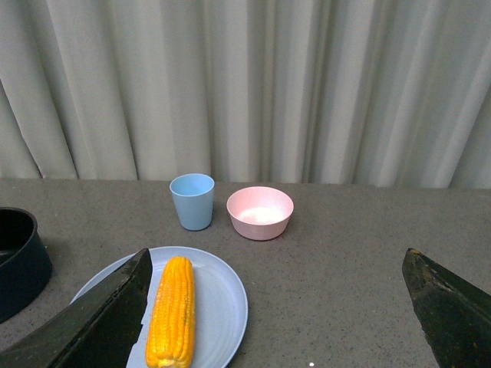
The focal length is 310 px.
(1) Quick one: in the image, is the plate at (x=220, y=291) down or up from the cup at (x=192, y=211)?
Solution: down
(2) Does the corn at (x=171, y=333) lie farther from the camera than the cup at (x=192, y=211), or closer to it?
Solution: closer
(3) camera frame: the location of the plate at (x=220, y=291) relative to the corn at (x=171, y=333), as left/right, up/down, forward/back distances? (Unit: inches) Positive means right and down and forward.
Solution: [1.8, -0.4, 3.9]
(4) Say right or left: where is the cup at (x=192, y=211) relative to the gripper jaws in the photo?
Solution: left
